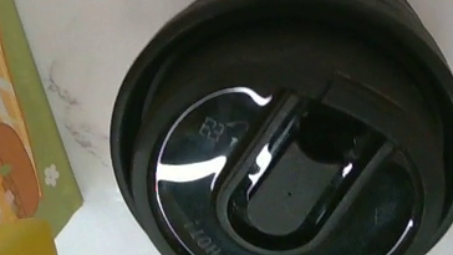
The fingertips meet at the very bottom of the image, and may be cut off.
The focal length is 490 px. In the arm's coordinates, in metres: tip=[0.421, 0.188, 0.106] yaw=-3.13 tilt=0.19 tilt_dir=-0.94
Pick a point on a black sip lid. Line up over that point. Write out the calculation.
Black sip lid: pixel (290, 152)
Where the gripper would land: (289, 195)
Gap right in the image ≈ 0.000 m
Gap up in the image ≈ 0.011 m
Image right, in the arm's axes = (cos(yaw), sin(yaw)) = (cos(-3.13), sin(-3.13)) = (-1.000, -0.012)
Image up, in the arm's axes = (-sin(yaw), cos(yaw)) = (0.012, -1.000)
Move = gap right · image right + gap up · image up = 0.000 · (-1.000, -0.012) + 0.011 · (0.012, -1.000) = (0.000, -0.011) m
Goal = tip + move = (0.421, 0.188) + (0.000, -0.011) = (0.421, 0.177) m
Length of the move = √(0.000² + (-0.011)²) = 0.011 m
Lined up already (within 0.02 m)? 0.011 < 0.02, so yes
